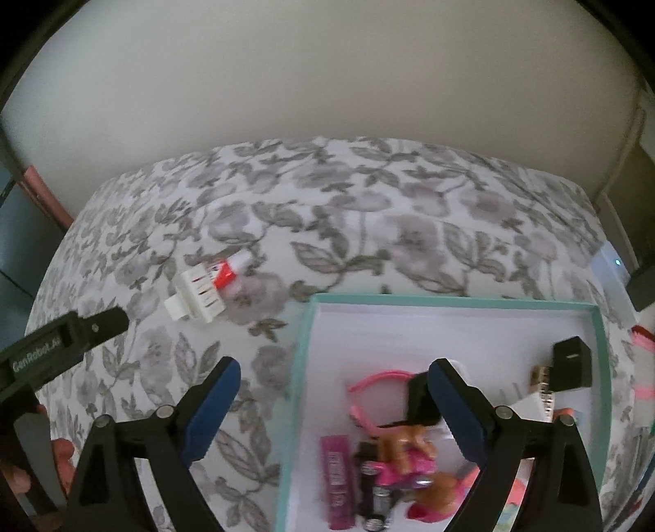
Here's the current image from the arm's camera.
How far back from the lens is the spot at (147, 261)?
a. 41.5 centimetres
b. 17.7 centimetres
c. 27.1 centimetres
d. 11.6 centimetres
c.
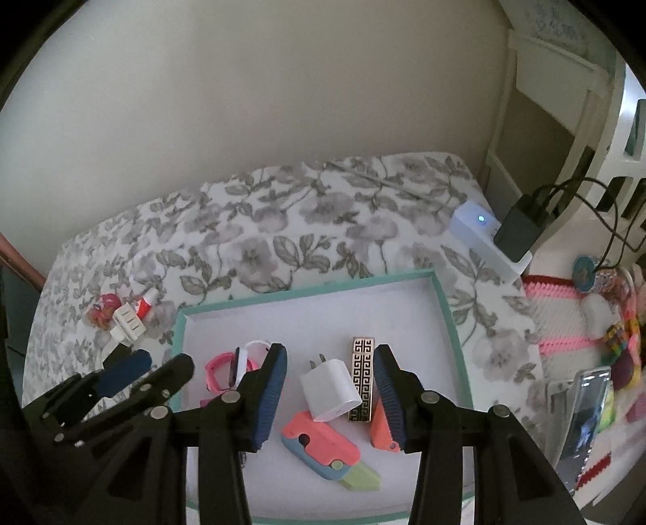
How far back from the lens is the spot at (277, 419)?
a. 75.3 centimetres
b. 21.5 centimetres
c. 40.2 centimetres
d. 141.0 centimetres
b.
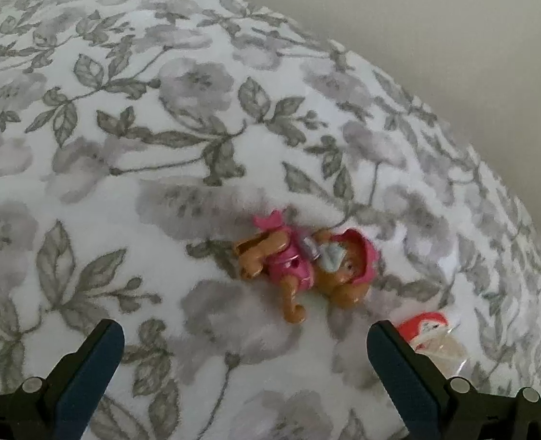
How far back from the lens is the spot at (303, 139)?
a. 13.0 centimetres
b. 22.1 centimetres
b.
